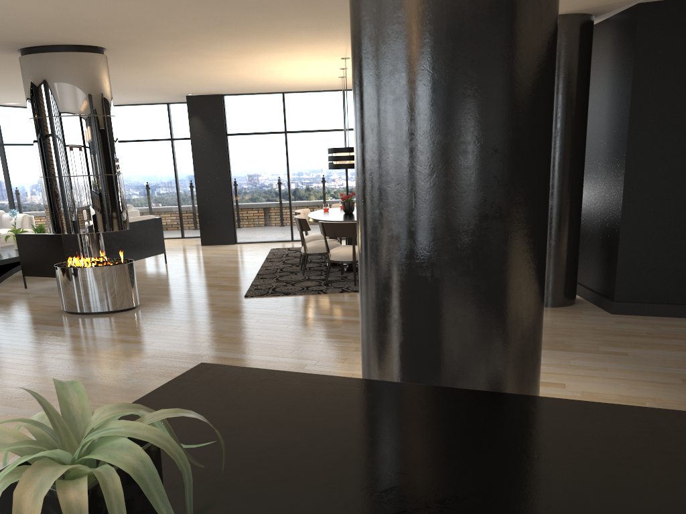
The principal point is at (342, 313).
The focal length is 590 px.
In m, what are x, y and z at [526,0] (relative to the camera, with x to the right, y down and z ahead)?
(0.66, -1.13, 2.13)

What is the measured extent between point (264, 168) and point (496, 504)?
1082 centimetres

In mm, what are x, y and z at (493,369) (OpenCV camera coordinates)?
(621, 229, 2443)

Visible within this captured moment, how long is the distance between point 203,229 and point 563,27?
761 cm

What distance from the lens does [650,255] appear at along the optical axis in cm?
547

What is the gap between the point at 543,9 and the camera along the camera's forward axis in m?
2.20

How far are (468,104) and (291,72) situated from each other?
6833 millimetres

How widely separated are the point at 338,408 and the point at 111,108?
19.4 feet

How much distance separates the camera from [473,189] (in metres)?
2.22

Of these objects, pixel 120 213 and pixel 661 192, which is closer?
pixel 661 192

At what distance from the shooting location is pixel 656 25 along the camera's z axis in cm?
501

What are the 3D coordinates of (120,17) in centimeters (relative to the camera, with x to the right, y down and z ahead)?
(-179, -240, 478)

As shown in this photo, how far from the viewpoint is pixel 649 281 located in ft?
18.1

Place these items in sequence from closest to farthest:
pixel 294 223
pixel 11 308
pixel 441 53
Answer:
pixel 441 53 → pixel 11 308 → pixel 294 223

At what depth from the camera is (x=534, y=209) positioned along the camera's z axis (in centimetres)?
239

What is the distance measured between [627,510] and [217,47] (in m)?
6.43

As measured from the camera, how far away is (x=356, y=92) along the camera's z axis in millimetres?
2256

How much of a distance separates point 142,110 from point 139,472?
12.6 m

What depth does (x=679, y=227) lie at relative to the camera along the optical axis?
5.33 metres

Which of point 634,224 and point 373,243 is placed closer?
point 373,243

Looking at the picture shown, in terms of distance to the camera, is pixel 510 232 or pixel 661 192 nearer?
pixel 510 232

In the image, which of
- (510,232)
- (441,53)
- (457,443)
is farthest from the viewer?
(510,232)

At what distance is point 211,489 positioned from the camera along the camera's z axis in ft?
3.18
